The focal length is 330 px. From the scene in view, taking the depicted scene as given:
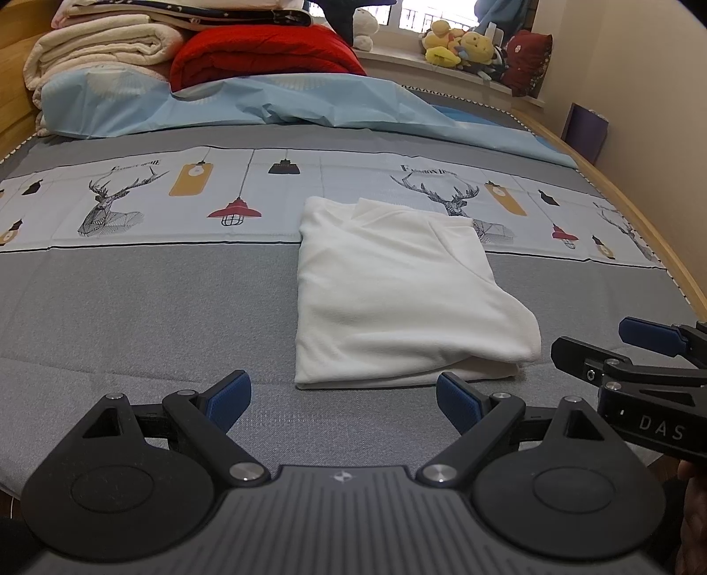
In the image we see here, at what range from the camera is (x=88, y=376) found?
25.3 cm

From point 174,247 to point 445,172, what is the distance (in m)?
0.550

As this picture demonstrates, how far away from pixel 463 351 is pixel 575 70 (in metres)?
1.706

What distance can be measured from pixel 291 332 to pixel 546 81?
1.710 metres

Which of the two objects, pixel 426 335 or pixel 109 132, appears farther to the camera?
pixel 109 132

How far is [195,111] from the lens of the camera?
2.332 ft

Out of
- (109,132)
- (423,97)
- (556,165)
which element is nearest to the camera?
(109,132)

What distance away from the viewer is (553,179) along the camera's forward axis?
2.569 ft

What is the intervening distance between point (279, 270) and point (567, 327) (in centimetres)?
39.5

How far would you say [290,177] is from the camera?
55.0cm

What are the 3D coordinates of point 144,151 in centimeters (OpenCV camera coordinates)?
(-45.5, -32.7, 58.8)

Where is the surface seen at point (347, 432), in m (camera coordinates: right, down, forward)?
(0.001, 0.115, 0.264)

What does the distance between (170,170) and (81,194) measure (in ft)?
0.640

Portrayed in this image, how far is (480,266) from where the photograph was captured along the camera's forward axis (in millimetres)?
377

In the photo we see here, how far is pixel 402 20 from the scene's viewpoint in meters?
1.609

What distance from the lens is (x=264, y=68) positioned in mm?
707

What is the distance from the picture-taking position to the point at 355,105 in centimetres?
75.3

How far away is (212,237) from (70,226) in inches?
11.16

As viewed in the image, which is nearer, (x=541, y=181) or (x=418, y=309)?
(x=418, y=309)

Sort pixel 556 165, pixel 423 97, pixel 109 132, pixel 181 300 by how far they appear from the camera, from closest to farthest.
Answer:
pixel 181 300
pixel 109 132
pixel 556 165
pixel 423 97

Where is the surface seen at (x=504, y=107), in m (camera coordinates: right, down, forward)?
(0.779, -0.930, 1.281)

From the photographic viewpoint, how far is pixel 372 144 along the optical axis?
70.1cm
